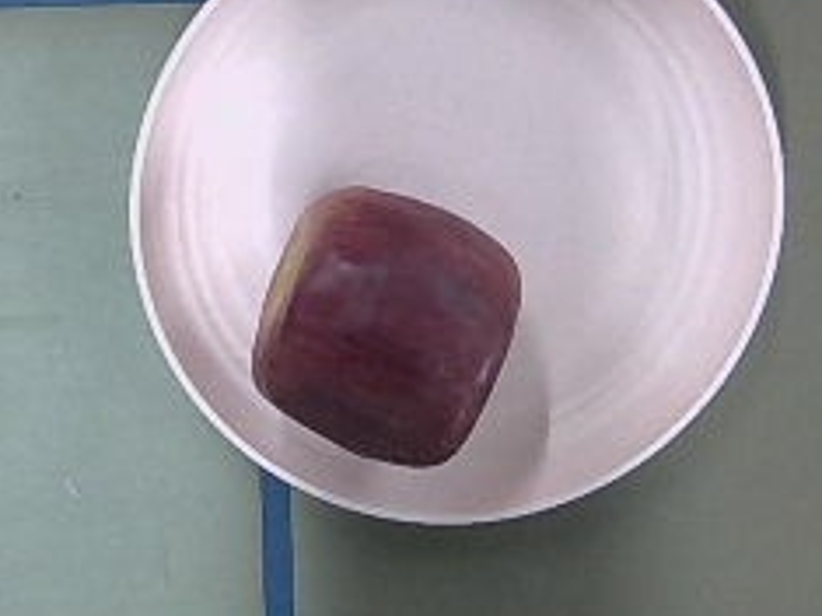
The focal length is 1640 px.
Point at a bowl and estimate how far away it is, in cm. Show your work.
Location: (473, 47)
Edge pixels: (131, 203), (781, 203)
Apparent span = 781 - 131 = 650 px
Physical span ≈ 19.6 cm
Depth = focal length × physical span / apparent span = 1640 × 19.6 / 650 = 49.5 cm
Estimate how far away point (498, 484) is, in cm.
51.4
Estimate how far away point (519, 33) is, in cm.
50.5
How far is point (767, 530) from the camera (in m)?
0.545
